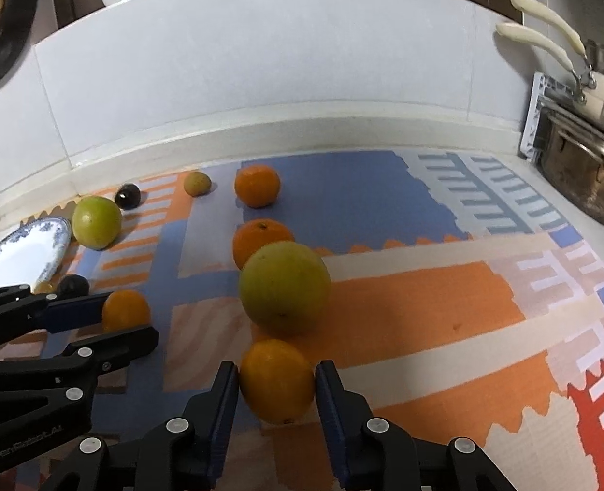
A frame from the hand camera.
So how far is pixel <264, 445> from pixel <439, 201>?
A) 12.6 centimeters B) 25.8 centimeters
B
Compute the depth of pixel <384, 44> in camera coordinates.
A) 61.6 centimeters B) 30.6 centimeters
B
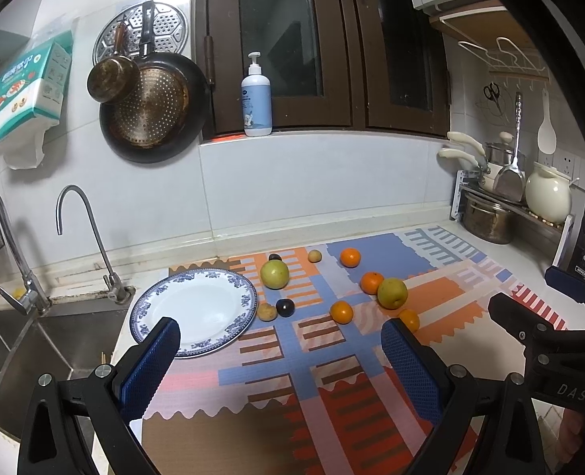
So how far is pixel <74, 243> from pixel <477, 288>?
A) 180.8 centimeters B) 88.3 centimeters
B
Compute the depth of pixel <441, 123> in camera coordinates.
A) 32.1 centimeters B) 62.6 centimeters C) 122.1 centimeters D) 16.4 centimeters
B
